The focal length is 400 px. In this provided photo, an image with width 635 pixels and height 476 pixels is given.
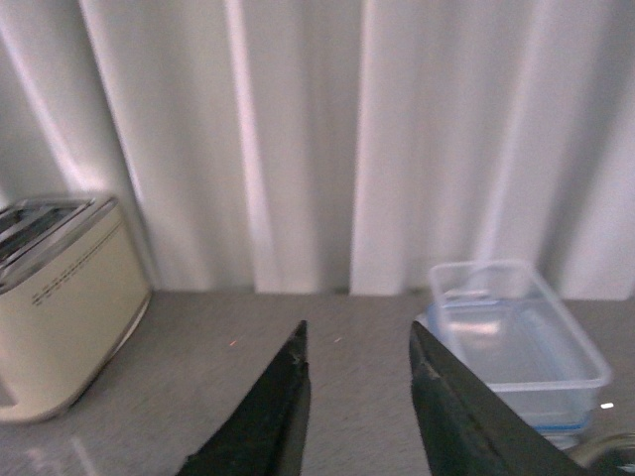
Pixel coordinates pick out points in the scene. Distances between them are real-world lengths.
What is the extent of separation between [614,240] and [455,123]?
0.26 metres

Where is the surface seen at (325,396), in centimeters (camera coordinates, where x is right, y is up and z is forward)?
(0.9, -17.5, 44.8)

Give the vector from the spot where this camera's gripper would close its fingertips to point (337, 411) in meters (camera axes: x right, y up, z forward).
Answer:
(0.014, -0.161, 0.330)

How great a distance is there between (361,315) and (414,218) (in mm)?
157

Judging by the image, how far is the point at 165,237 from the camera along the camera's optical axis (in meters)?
0.58

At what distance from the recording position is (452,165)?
19.52 inches

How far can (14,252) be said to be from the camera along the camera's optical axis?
1.349ft

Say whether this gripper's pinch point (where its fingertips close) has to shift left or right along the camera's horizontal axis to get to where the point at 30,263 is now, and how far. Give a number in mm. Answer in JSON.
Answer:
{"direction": "left", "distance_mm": 294}

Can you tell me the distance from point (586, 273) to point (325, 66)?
44.4cm

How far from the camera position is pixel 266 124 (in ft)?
1.56

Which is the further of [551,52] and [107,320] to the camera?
[107,320]

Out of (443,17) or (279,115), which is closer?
(443,17)

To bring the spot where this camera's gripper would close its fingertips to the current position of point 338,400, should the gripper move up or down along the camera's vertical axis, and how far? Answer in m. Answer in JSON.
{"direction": "down", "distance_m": 0.155}

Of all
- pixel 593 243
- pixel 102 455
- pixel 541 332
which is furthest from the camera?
pixel 593 243

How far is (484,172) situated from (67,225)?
20.04 inches

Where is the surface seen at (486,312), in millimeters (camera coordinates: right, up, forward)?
(233, -97, 543)

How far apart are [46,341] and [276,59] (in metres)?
0.39

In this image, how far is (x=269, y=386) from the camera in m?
0.07

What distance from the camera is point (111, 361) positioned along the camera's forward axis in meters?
0.52

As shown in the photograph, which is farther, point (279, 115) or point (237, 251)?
point (237, 251)

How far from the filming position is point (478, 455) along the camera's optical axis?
0.198 ft

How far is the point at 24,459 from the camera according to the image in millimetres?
402

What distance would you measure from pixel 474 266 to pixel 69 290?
1.662ft

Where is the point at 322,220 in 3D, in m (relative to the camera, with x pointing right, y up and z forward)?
(0.007, 0.031, 0.552)

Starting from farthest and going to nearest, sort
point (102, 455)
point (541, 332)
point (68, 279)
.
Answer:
point (541, 332), point (68, 279), point (102, 455)

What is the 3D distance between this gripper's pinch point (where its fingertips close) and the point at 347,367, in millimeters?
406

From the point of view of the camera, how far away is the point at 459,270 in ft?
1.81
